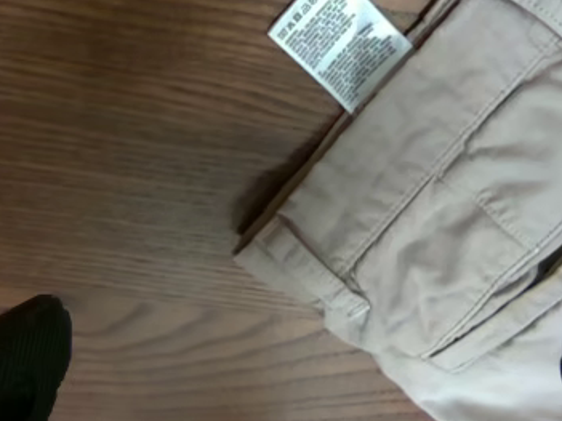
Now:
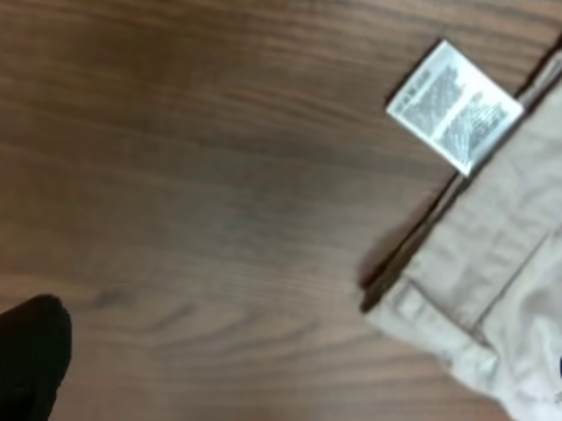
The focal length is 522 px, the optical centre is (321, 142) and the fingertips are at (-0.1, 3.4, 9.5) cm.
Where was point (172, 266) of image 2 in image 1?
[124, 267]
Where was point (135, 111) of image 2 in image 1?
[75, 107]
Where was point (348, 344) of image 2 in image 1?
[306, 339]
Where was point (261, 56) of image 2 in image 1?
[207, 48]
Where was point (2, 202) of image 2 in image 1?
out of view
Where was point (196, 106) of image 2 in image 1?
[139, 100]
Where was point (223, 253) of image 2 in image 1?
[177, 252]
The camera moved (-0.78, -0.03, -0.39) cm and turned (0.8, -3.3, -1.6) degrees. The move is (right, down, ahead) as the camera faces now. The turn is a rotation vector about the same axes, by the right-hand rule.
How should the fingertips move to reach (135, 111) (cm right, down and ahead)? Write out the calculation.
Match in image 1: (75, 107)
Lens distortion: small
Corrected for the turn = (75, 107) rotated by (-0.8, 3.3, 1.6) degrees = (112, 109)
Parallax in x = 112 − 135 = -23 px
Pixels from centre = 112 − 321 = -209 px
Depth = (focal length × move right − pixels from centre × move ahead) / parallax = (522 × (-0.78) − (-209) × (-0.39)) / (-23) = (-407.16 − 81.51) / (-23) = -488.67 / (-23) = 21.2 cm
Right of the camera = (x − centre x) × depth / focal length = (135 − 321) × 21.2 / 522 = -7.6 cm
Down from the camera = (y − centre y) × depth / focal length = (111 − 142) × 21.2 / 522 = -1.3 cm
From the fingertips = (right, down, depth) − fingertips = (-7.6, -1.3, 21.2) − (-0.1, 3.4, 9.5) = (-7.5, -4.7, 11.7) cm
Between the fingers? no
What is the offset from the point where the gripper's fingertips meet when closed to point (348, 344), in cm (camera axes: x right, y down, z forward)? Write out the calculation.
Match in image 1: (306, 339)
Lens distortion: small, but the parallax is too slight for a reliable depth
Estimated depth ≈ 25.9 cm
Right of the camera = (x − centre x) × depth / focal length = (348 − 321) × 25.9 / 522 = 1.3 cm
Down from the camera = (y − centre y) × depth / focal length = (344 − 142) × 25.9 / 522 = 10.0 cm
From the fingertips = (right, down, depth) − fingertips = (1.3, 10.0, 25.9) − (-0.1, 3.4, 9.5) = (1.4, 6.6, 16.4) cm
Between the fingers? no
